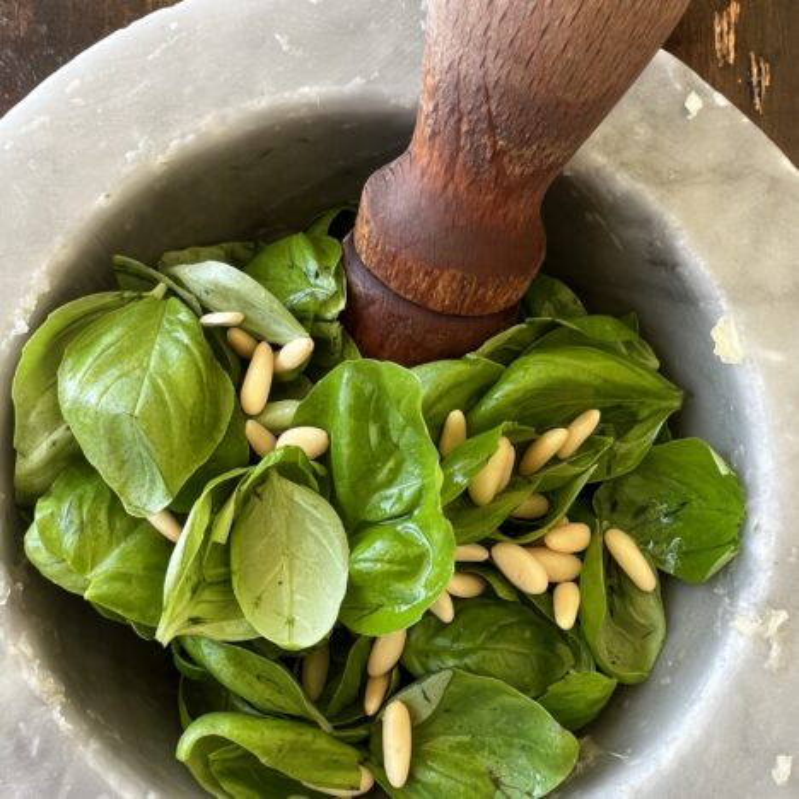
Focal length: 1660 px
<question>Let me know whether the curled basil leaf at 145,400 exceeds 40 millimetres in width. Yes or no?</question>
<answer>No</answer>
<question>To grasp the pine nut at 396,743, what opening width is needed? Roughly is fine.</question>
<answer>5 millimetres wide.</answer>
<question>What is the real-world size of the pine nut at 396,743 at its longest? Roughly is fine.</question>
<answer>15 millimetres or so.</answer>
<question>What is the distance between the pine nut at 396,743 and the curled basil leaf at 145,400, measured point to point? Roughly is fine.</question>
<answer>About 75 millimetres apart.</answer>
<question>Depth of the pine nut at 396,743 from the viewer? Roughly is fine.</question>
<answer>It's about 291 millimetres away.</answer>
